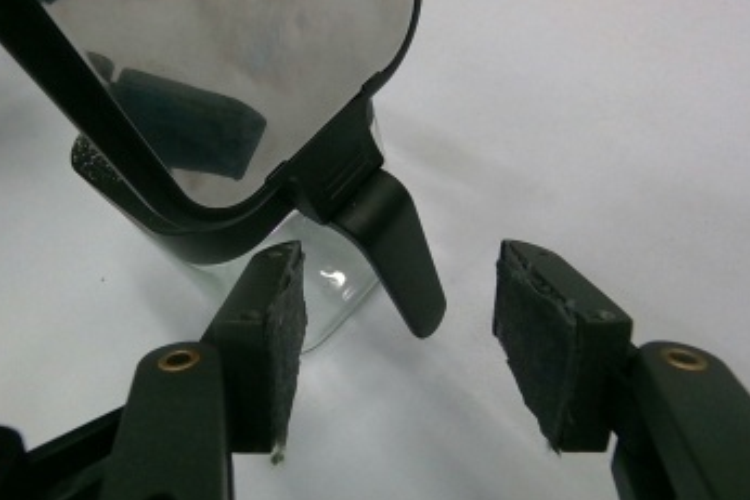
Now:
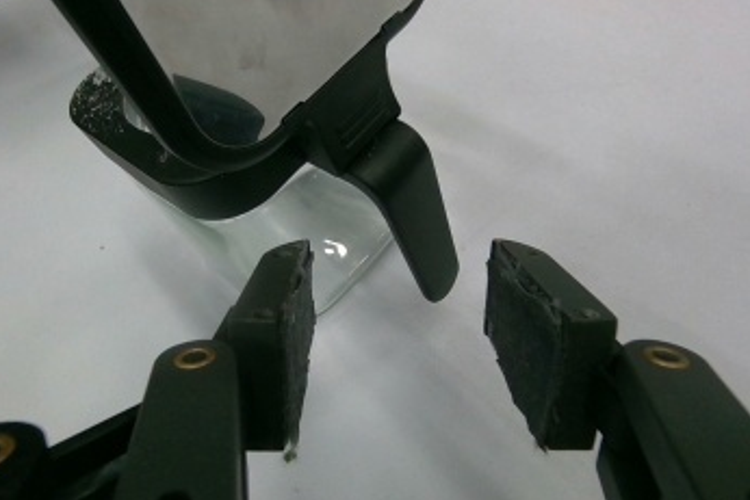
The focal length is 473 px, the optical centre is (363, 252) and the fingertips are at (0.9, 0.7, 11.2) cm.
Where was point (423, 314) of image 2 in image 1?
[415, 348]
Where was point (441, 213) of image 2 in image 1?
[426, 255]
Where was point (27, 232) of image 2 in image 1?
[29, 264]
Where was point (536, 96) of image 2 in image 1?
[526, 130]
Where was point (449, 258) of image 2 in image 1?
[436, 296]
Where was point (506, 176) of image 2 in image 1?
[495, 210]
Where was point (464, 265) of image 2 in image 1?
[453, 299]
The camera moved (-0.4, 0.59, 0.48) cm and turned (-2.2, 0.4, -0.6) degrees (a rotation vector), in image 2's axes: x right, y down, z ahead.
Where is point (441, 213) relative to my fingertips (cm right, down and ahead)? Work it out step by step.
Match in image 1: (426, 255)
Lens distortion: small
Without the rotation = (426, 255) rotated by (2.2, -0.4, 0.6) degrees = (423, 237)
Shift in y = 237 − 213 = 24 px
Pixels from centre = 237 − 252 = -15 px
Depth = (focal length × move down − pixels from centre × move ahead) / shift = (473 × 0.59 − (-15) × 0.48) / 24 = (279.07 − (-7.2)) / 24 = 286.27 / 24 = 11.9 cm
Right of the camera = (x − centre x) × depth / focal length = (441 − 363) × 11.9 / 473 = 2.0 cm
Down from the camera = (y − centre y) × depth / focal length = (213 − 252) × 11.9 / 473 = -1.0 cm
Offset = (right, down, depth) − fingertips = (2.0, -1.0, 11.9) − (0.9, 0.7, 11.2) = (1.1, -1.7, 0.7) cm
Between the fingers? maybe
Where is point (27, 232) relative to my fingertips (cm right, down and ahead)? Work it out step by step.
Match in image 1: (29, 264)
Lens distortion: small, but the parallax is too slight for a reliable depth
Depth ≈ 22.9 cm
Right of the camera ≈ -16.5 cm
Down from the camera ≈ -1.0 cm
Offset = (right, down, depth) − fingertips = (-16.5, -1.0, 22.9) − (0.9, 0.7, 11.2) = (-17.4, -1.7, 11.7) cm
Between the fingers? no
